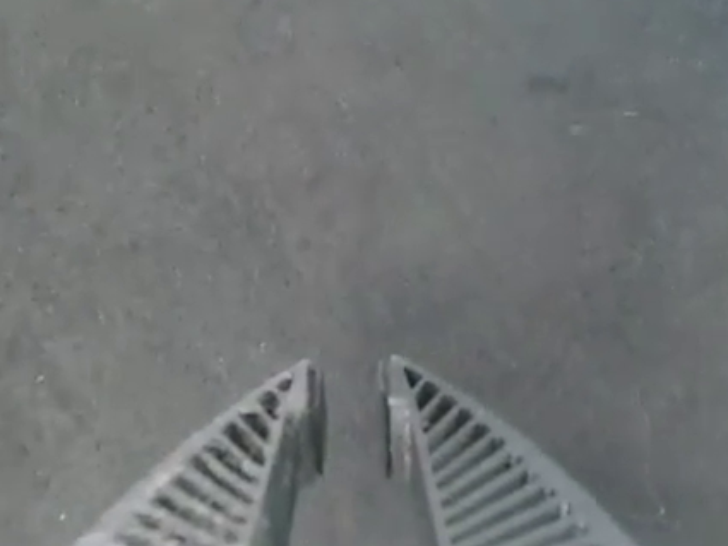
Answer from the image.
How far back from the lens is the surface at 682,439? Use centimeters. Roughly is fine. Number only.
16

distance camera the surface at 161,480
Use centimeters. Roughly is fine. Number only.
10

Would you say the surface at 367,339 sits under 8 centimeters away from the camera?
no

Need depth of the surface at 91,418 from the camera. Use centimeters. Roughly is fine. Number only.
16

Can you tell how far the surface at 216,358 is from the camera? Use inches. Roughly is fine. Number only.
7

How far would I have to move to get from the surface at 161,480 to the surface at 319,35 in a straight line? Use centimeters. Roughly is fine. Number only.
13

